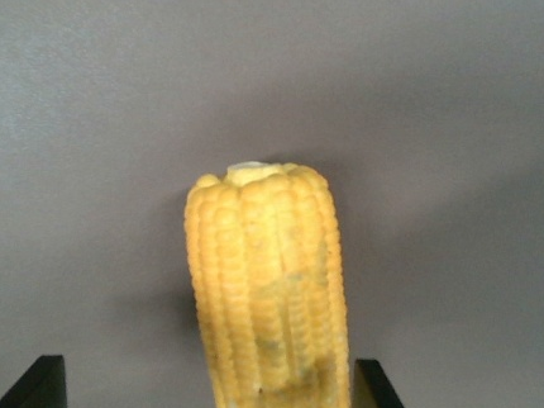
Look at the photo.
[INFO] alignment offset from the gripper's centerline to the corn at (271, 317): Right 1.8 cm, then up 2.3 cm
